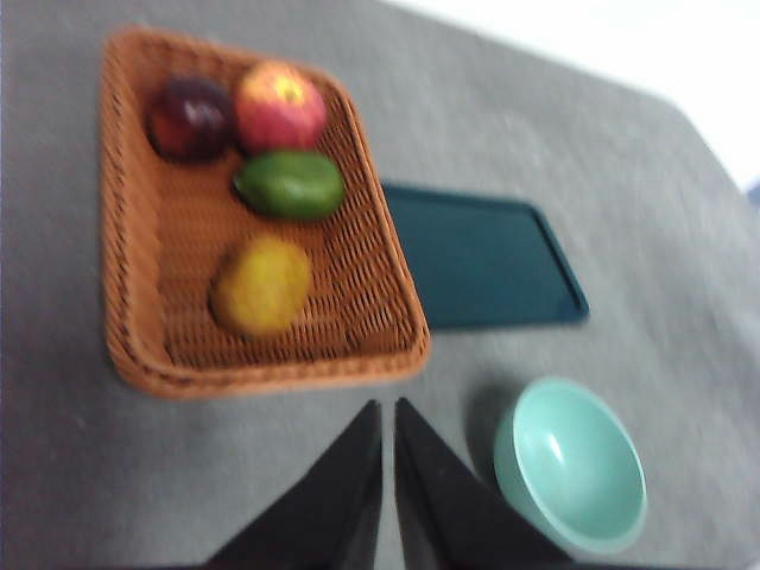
**Turn the image a quarter turn counterclockwise. Which of the yellow fruit at (x=259, y=291) or the green fruit at (x=297, y=184) would then be further right?
a: the green fruit b: the yellow fruit**
b

**After a vertical flip of this frame, where would the bowl at (x=565, y=460) appear: left or right?
a: right b: left**
a

